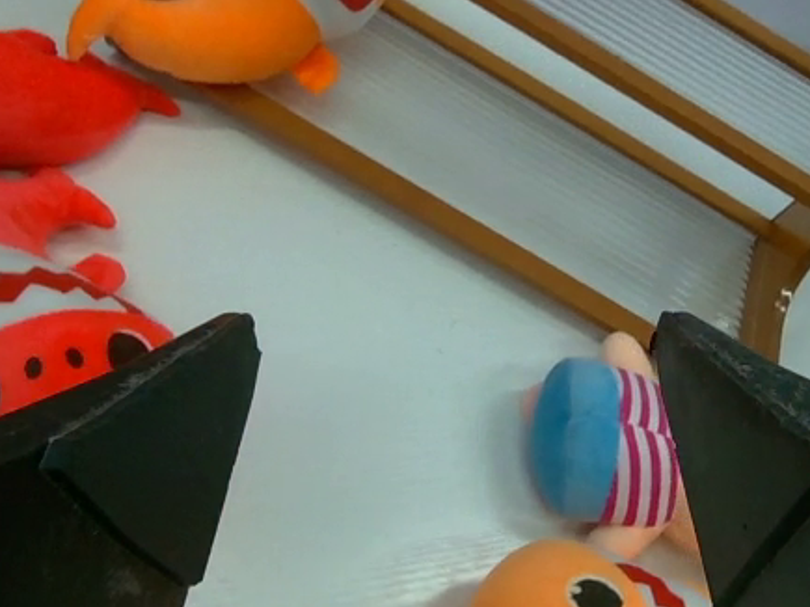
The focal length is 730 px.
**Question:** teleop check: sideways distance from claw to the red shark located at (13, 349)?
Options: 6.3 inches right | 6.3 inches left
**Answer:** 6.3 inches left

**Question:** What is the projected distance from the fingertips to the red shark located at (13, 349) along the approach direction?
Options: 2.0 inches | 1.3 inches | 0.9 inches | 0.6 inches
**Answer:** 2.0 inches

